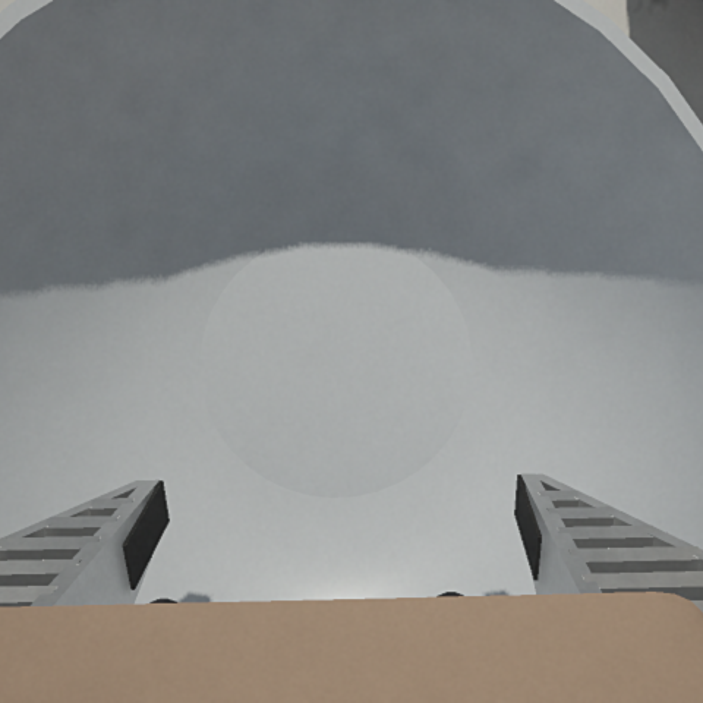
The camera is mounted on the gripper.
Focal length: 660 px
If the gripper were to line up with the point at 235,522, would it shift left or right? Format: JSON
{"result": "left"}
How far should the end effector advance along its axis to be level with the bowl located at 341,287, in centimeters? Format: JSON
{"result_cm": 6.4}
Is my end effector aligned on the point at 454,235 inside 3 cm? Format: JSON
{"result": false}
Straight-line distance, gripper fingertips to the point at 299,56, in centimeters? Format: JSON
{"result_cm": 10.0}
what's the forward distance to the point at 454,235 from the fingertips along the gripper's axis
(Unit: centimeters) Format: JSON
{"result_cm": 6.8}
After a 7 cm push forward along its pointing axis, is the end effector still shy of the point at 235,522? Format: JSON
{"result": false}
